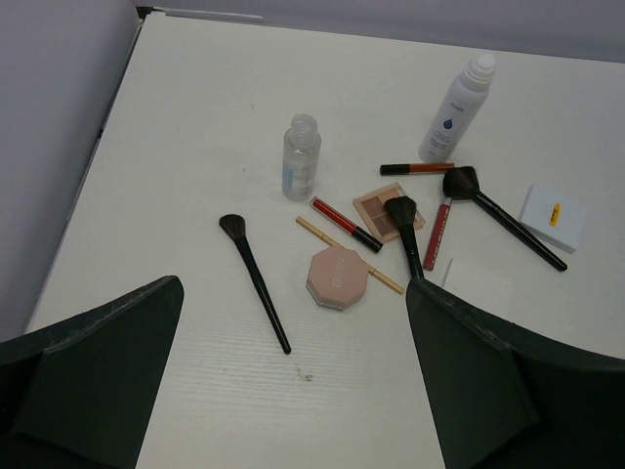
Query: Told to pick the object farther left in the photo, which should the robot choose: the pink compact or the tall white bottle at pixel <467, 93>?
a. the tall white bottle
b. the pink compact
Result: b
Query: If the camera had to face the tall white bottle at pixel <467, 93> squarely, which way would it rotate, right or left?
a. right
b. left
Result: a
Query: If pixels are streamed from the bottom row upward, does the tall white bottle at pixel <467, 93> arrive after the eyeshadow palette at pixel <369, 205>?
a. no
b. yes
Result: b
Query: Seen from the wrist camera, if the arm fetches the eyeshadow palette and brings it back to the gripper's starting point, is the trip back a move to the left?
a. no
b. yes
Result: b
